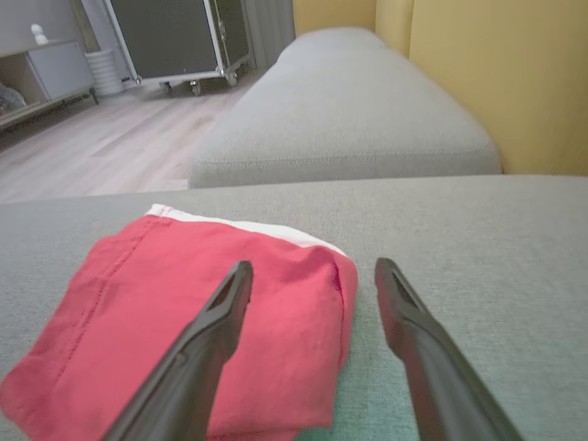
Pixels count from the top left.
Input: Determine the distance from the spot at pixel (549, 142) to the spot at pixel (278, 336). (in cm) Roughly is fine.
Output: 52
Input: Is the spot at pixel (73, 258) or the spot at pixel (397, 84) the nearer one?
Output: spot at pixel (73, 258)
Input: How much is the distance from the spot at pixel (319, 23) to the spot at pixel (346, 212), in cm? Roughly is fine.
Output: 251
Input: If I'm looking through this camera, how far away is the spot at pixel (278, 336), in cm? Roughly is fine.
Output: 13
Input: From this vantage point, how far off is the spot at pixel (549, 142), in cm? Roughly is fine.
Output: 43
